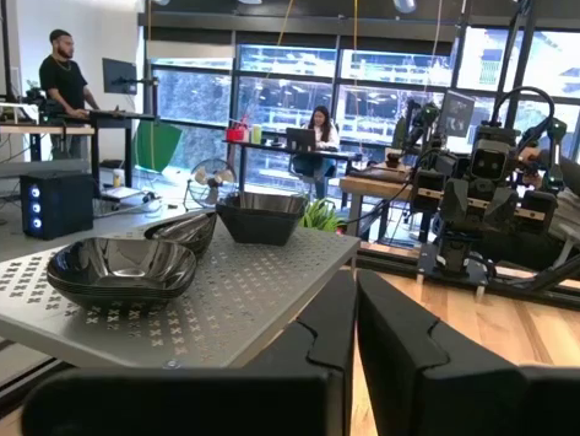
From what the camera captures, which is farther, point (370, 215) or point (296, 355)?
point (370, 215)

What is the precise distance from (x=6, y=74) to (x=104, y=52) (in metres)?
0.929

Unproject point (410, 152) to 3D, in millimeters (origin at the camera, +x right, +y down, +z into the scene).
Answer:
(689, -371, 2225)

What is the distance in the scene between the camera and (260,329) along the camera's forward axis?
0.238 m

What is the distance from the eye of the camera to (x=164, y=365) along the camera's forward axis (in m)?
0.198

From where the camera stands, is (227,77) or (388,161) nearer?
(388,161)

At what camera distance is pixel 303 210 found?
431mm

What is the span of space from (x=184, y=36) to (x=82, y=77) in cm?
138.7

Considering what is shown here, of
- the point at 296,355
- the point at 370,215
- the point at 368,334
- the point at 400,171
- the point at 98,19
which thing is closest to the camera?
the point at 296,355

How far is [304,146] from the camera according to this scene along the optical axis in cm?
383.4

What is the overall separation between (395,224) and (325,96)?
167.2cm

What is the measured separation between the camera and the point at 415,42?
150.13 inches

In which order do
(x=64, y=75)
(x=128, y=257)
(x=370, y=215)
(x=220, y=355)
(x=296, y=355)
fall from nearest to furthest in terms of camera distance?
(x=296, y=355) → (x=220, y=355) → (x=128, y=257) → (x=370, y=215) → (x=64, y=75)

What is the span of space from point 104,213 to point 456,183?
3.567 meters

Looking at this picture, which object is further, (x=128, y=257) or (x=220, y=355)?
(x=128, y=257)

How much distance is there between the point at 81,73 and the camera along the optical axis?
357.2 centimetres

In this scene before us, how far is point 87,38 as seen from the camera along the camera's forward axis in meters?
3.991

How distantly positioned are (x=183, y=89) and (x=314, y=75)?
1.533 metres

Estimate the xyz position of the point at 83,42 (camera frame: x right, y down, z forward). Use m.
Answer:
(-1.970, -1.686, 3.960)

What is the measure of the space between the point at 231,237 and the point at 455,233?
1.483 ft

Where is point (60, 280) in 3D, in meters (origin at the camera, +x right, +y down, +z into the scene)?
(-0.124, 0.034, 0.224)

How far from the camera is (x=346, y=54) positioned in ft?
13.279

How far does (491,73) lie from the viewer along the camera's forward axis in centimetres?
362.2
